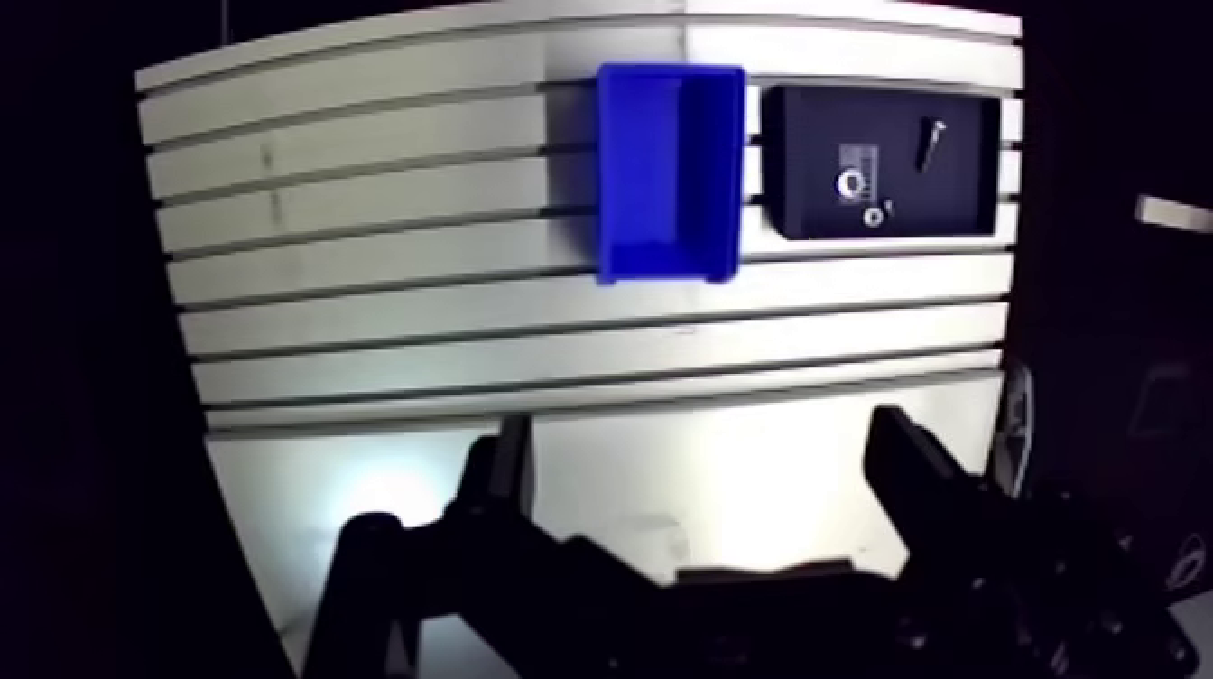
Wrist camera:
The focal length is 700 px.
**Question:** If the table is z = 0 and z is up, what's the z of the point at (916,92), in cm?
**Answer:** 1.6

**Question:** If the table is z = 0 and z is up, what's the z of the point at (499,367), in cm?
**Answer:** 0.0

